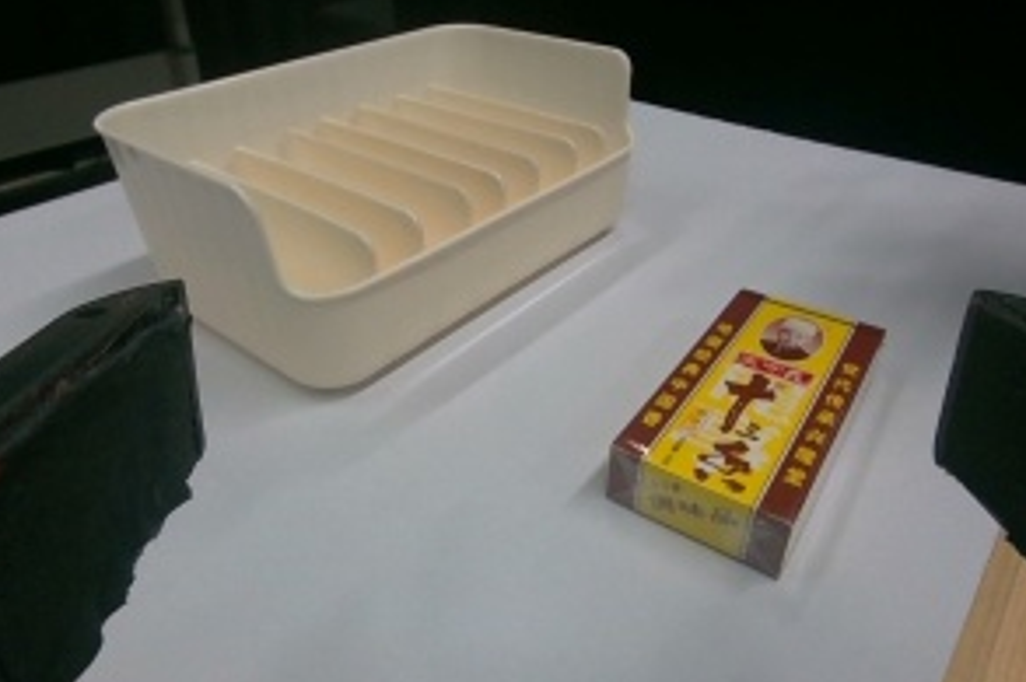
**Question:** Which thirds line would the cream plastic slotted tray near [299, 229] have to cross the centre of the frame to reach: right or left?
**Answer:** right

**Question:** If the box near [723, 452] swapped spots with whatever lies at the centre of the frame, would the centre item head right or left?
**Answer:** right

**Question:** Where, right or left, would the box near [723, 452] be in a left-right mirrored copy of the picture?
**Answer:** left

